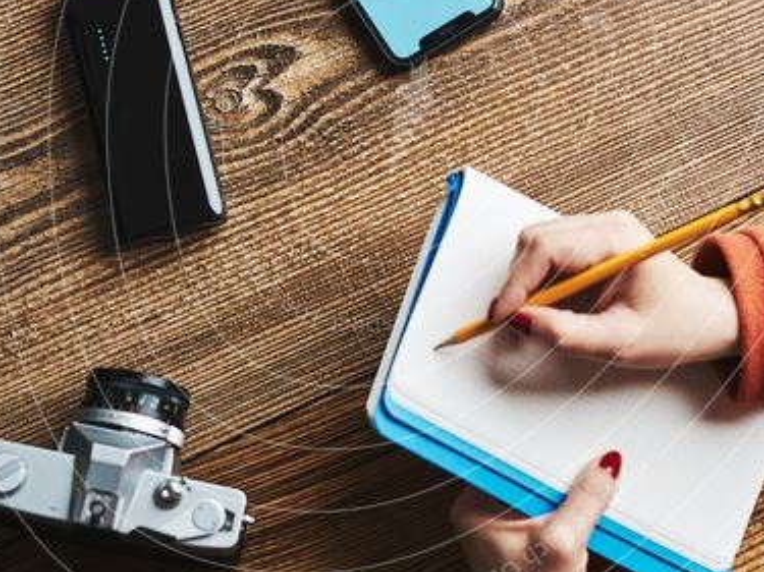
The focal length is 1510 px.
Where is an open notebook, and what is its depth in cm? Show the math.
Pixel: (565, 410)
Edge pixels: (410, 292), (740, 540)
Size in pixels = sqrt((740 - 410)^2 + (540 - 292)^2) = 413 px
Actual size: about 21.9 cm
Distance from the camera = focal length * actual size / size in pixels = 1510 * 21.9 / 413 = 80.1 cm
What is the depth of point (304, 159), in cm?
85.1
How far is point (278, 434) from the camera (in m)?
0.822
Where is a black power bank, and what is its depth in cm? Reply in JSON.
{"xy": [143, 104], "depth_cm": 83.7}
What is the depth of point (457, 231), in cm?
81.9
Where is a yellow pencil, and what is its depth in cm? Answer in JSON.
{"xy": [626, 259], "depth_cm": 78.6}
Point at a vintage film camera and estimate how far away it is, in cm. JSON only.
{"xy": [115, 475], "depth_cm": 75.0}
